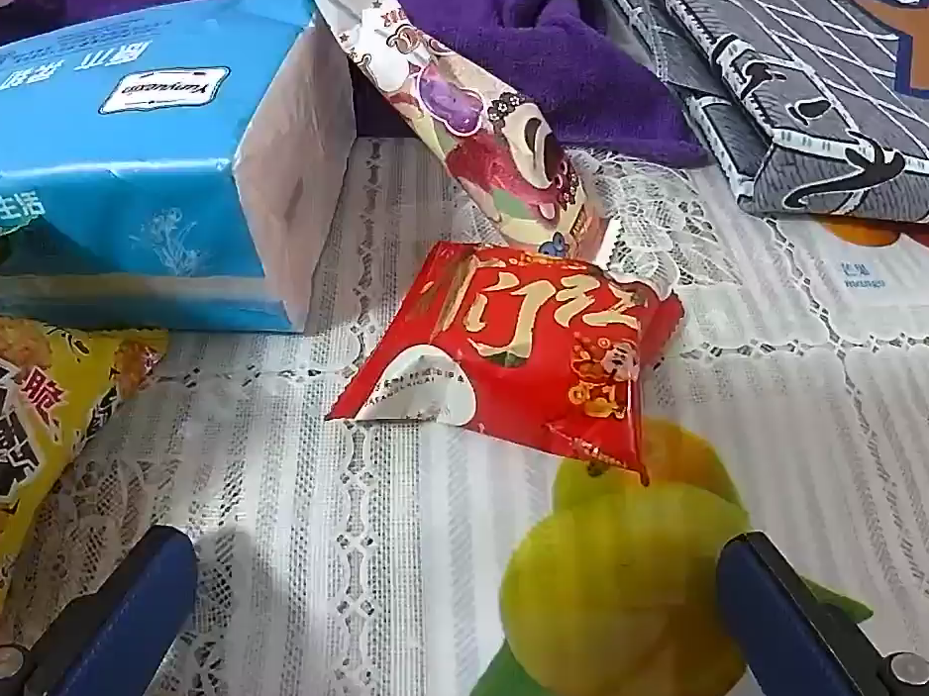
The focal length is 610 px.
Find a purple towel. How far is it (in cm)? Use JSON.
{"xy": [475, 10], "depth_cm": 23.9}
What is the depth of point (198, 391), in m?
0.134
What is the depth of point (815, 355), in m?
0.139
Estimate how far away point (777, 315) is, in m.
0.147
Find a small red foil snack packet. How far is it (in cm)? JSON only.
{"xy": [531, 349], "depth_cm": 11.1}
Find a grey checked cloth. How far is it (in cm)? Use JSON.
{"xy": [839, 81], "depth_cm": 17.5}
